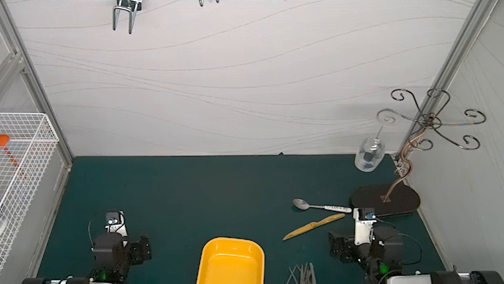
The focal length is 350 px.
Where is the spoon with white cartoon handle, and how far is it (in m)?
(297, 203), 1.095 m
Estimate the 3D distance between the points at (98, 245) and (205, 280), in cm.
31.9
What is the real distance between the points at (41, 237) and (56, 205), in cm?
12.6
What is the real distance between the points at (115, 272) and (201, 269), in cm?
23.1
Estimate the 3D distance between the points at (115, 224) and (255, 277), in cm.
38.7
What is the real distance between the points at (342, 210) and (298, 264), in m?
0.247
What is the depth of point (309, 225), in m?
1.058
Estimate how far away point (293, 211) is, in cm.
110.7
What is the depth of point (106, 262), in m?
0.733
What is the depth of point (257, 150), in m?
1.244
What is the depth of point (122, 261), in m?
0.785
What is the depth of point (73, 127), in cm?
116.5
